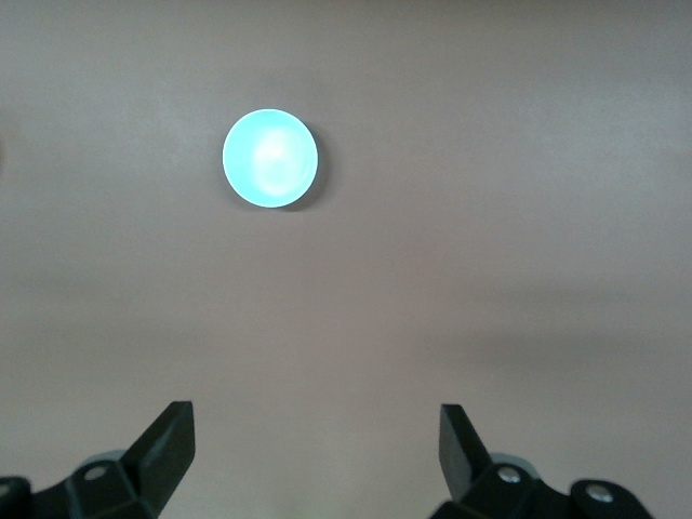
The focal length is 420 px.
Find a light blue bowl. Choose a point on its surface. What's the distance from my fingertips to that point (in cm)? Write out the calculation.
Where the fingertips would meet: at (321, 413), depth ≈ 16.4 cm
Light blue bowl: at (270, 148), depth ≈ 55.2 cm
Ahead = object depth − fingertip depth = 55.2 − 16.4 = 38.8 cm
Right of the fingertips ≈ -9.2 cm
Down from the fingertips ≈ -20.8 cm
Distance = √(ahead² + right² + down²) = √(38.8² + (-9.2)² + (-20.8)²) = 45.0 cm
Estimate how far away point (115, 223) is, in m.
0.586
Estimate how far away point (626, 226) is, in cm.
55.7
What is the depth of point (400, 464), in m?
0.630
